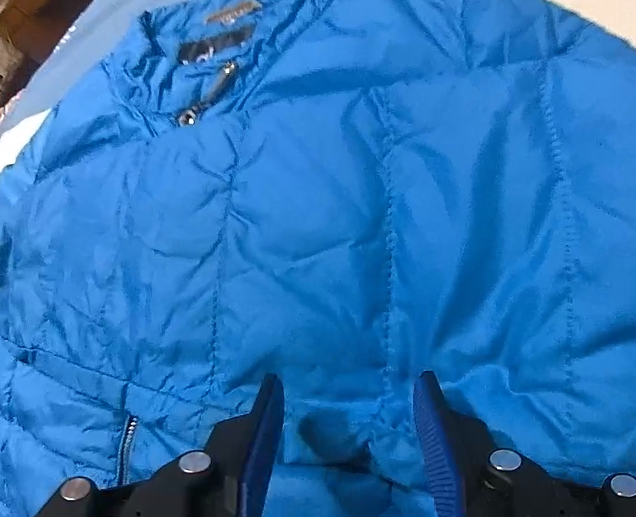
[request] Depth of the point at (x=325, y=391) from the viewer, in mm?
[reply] 139 mm
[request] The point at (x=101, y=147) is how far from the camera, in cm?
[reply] 25 cm
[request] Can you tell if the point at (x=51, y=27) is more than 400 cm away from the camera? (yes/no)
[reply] no
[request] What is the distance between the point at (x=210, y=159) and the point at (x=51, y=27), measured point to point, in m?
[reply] 2.64 m
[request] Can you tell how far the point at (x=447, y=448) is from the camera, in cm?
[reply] 8 cm
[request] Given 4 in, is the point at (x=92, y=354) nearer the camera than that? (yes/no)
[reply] no
